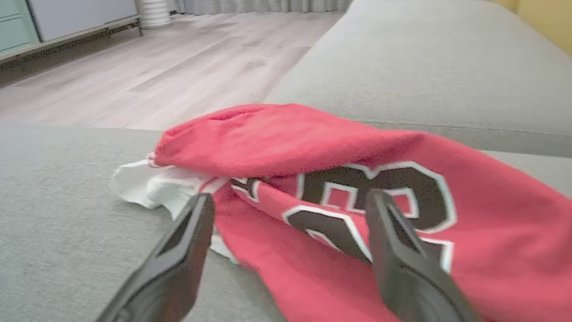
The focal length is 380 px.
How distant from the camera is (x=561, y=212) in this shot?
0.482 ft

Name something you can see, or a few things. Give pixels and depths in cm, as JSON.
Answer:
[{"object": "garment", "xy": [483, 249], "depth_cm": 15.0}]

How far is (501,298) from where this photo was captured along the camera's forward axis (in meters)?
0.136

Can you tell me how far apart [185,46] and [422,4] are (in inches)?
69.21

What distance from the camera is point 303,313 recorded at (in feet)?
0.578

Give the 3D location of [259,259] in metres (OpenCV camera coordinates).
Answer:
(-0.014, 0.053, 0.201)

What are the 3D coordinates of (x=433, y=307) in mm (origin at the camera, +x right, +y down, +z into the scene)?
(28, 28, 71)

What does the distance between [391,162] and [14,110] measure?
194.1 cm

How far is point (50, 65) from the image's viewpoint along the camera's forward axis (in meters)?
2.317

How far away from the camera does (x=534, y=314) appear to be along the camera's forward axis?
131 millimetres

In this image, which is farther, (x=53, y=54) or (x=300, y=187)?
(x=53, y=54)

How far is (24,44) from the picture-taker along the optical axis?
2028mm

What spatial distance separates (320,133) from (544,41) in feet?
2.730

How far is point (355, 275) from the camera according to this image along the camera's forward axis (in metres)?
0.185

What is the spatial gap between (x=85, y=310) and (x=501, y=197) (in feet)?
0.714

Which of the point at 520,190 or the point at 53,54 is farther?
the point at 53,54

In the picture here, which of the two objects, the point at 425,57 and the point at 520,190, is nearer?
the point at 520,190

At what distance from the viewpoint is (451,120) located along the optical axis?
1.677 feet
